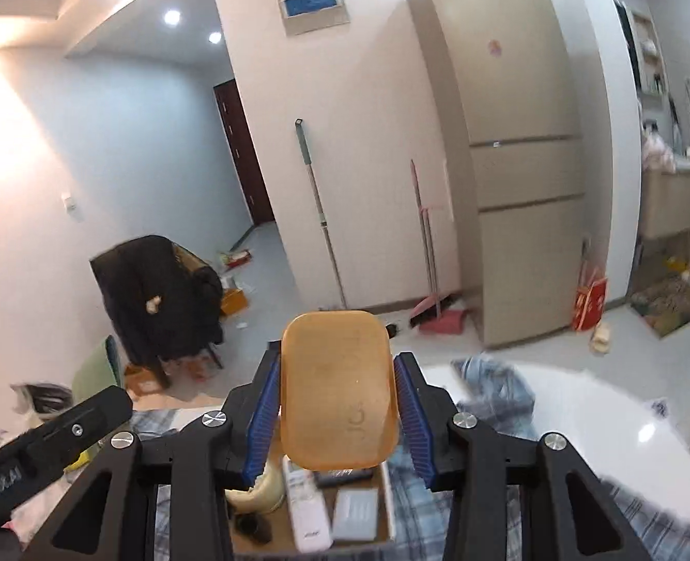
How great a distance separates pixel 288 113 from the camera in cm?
139.7

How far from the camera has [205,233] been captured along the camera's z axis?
3.117m

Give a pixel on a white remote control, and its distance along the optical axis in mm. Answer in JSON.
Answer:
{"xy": [308, 512], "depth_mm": 284}

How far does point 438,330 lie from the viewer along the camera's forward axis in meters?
1.593

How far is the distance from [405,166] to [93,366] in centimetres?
154.6

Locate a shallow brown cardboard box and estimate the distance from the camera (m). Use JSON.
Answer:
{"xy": [384, 501], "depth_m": 0.285}

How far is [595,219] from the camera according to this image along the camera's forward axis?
1223 mm

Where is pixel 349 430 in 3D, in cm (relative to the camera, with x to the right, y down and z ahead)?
(0.2, 5.3, 10.3)

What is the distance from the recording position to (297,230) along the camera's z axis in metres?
1.672

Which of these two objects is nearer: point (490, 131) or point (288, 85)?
point (490, 131)

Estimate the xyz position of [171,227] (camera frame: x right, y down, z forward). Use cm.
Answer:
(-155.5, -47.7, 252.3)

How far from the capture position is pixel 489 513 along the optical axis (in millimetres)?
46

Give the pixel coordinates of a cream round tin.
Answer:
[262,488]

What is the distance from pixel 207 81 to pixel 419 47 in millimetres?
3478

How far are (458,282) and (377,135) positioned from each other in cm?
92.1

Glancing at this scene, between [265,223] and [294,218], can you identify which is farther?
[265,223]

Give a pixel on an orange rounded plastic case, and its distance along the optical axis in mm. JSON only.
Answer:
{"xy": [339, 387], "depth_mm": 109}

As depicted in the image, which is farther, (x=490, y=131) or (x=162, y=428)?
(x=490, y=131)

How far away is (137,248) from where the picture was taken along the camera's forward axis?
126.5 centimetres

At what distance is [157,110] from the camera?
235.5 cm

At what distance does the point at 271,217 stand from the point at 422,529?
439.9cm
